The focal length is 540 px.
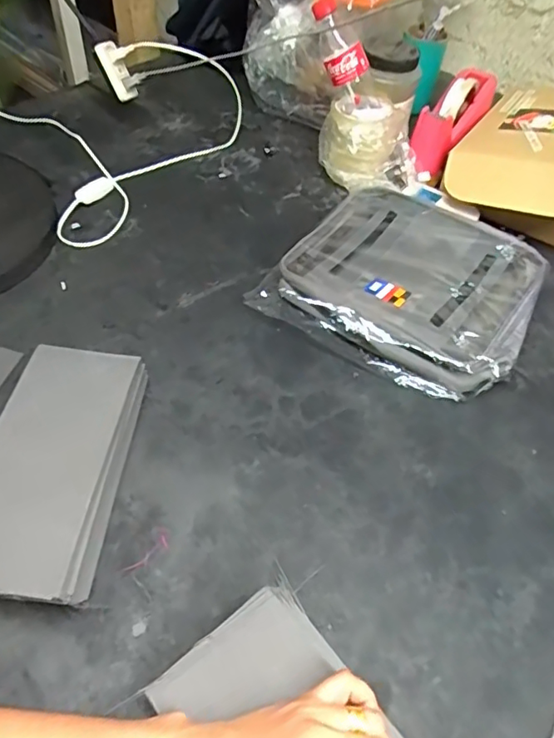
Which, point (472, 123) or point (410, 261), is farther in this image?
point (472, 123)

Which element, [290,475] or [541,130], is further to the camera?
[541,130]

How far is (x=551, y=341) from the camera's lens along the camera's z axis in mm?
641

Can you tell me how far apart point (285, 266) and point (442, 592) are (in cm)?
38.0

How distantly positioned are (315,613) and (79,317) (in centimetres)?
40.6

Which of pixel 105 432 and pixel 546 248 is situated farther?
pixel 546 248

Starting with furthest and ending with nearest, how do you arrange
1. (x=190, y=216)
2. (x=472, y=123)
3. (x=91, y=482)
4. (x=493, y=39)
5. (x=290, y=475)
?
(x=493, y=39)
(x=472, y=123)
(x=190, y=216)
(x=290, y=475)
(x=91, y=482)

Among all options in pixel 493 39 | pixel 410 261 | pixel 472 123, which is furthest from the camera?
pixel 493 39

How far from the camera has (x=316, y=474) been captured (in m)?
0.51

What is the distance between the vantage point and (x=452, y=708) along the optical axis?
0.40 meters

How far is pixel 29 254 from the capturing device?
64.4 centimetres

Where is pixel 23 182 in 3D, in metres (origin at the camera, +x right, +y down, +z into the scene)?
(-0.341, -0.251, 0.730)

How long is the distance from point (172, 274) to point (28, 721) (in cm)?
47.3

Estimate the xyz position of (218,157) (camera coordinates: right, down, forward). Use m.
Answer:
(-0.090, -0.326, 0.835)

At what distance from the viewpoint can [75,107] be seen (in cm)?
88.2

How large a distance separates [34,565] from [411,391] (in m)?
0.39

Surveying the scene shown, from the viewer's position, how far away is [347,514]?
48.5 cm

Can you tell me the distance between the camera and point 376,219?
27.28 inches

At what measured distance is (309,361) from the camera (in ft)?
1.95

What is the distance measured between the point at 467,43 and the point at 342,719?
1.20 meters

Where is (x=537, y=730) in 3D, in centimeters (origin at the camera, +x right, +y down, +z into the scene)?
(18.8, 26.1, 39.2)

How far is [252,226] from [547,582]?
54.1 centimetres

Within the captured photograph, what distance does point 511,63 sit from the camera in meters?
1.04
